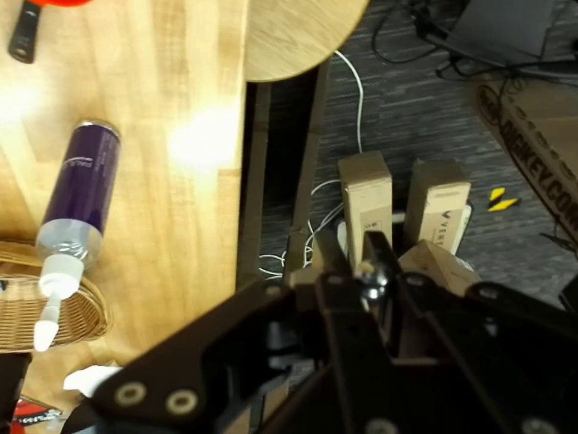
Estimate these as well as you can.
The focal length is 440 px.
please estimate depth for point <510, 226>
217.7 cm
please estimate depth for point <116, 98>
41.4 cm
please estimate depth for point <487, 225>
213.6 cm
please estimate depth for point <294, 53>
74.1 cm
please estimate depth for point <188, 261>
61.5 cm
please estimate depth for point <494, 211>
207.1 cm
